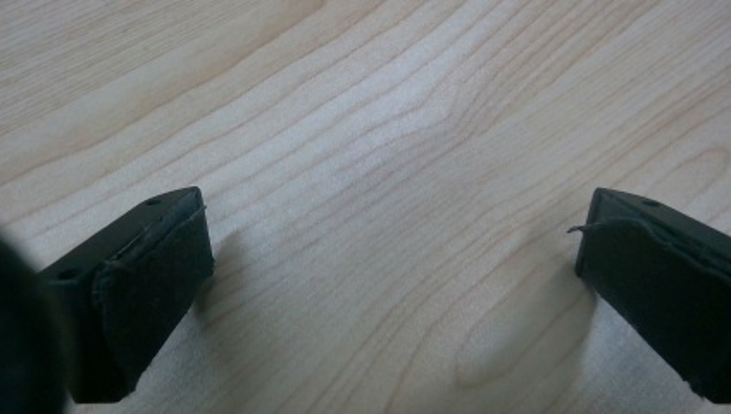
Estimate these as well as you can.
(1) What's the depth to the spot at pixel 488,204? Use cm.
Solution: 10.3 cm
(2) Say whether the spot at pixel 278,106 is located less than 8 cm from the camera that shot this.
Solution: no
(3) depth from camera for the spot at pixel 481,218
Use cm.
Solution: 10.2 cm
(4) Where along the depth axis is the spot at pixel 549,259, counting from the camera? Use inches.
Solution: 3.8 in
